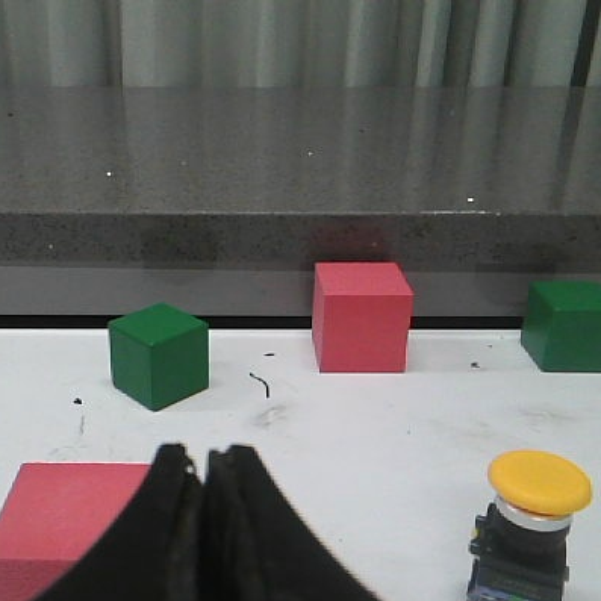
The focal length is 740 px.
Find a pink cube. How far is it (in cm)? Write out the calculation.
Pixel: (362, 298)
Edges: (362, 262), (362, 371)
Apparent size = 371 - 262 = 109 px
Actual size ≈ 8.0 cm
Distance from the camera = focal length · actual size / apparent size = 740 · 8.0 / 109 = 54.3 cm
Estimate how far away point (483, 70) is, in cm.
111.9
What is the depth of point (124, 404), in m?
0.486
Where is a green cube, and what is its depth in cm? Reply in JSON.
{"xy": [158, 344], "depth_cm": 46.0}
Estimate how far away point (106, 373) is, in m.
0.523
